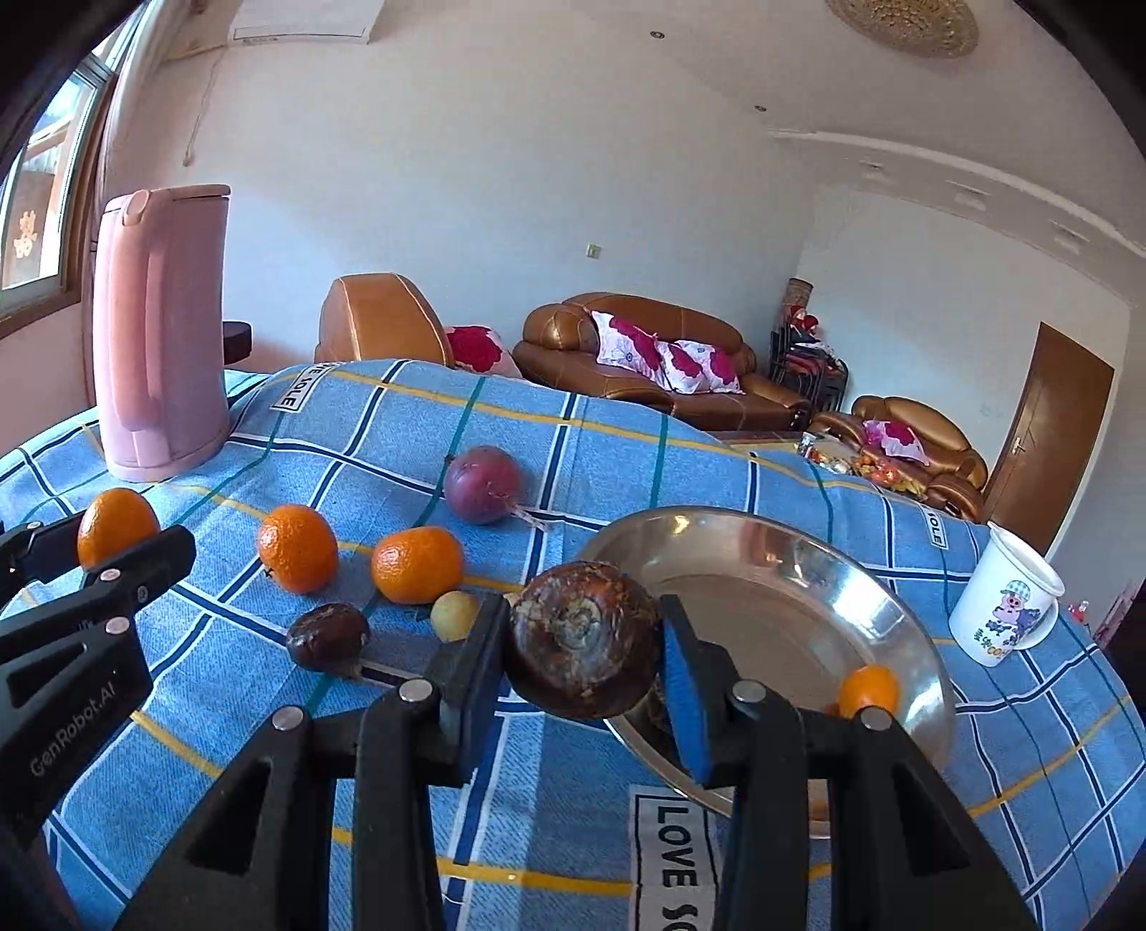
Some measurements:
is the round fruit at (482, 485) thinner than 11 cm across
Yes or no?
yes
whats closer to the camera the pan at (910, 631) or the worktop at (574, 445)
the pan
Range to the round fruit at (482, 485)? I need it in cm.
~27 cm
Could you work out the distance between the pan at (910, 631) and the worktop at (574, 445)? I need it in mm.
~280 mm
